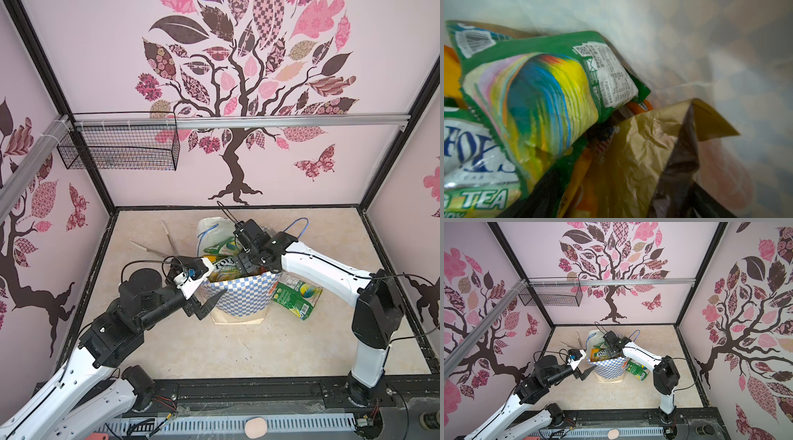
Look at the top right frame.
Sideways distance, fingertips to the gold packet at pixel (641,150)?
Right by 0.6 in.
